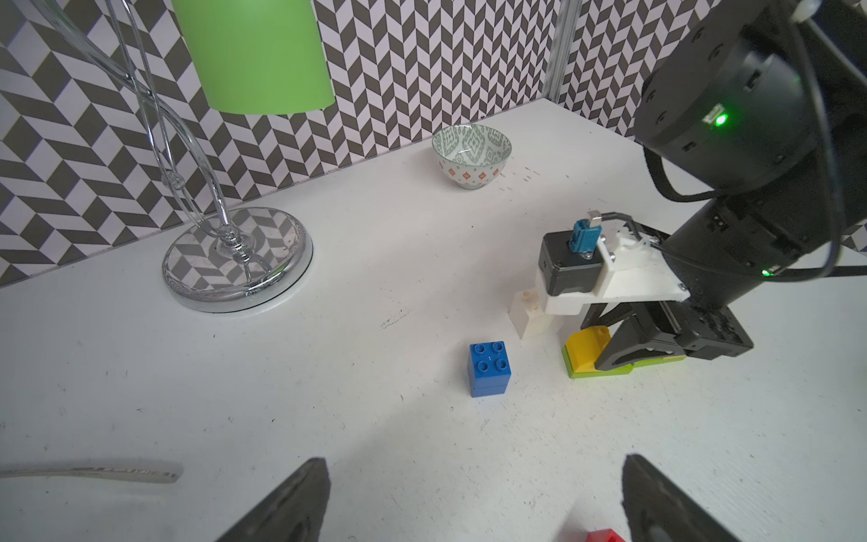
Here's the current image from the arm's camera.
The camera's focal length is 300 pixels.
(1) Would the blue brick located at x=489, y=371 make it through a 2cm-wide passage?
Solution: No.
(2) distance camera the blue brick located at x=489, y=371
Use cm. Digits only.
Solution: 26
